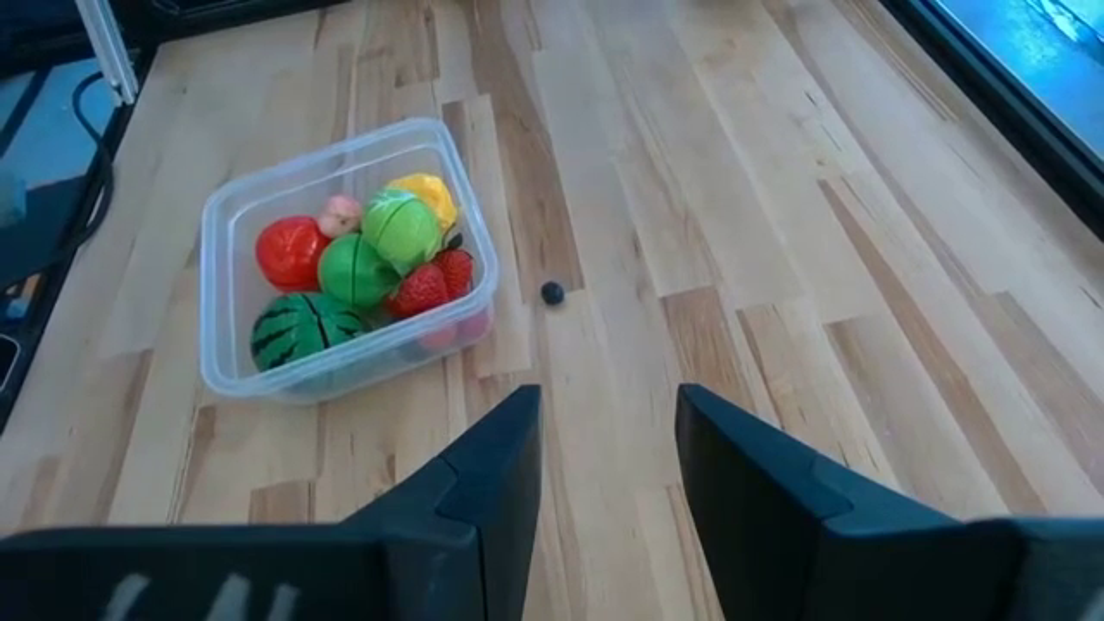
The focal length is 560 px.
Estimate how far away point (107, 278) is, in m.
0.446
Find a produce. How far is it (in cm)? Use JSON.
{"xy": [361, 261], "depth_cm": 35.4}
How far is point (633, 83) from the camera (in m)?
0.499
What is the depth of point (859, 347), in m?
0.340
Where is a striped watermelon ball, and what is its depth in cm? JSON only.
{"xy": [297, 328], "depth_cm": 31.6}
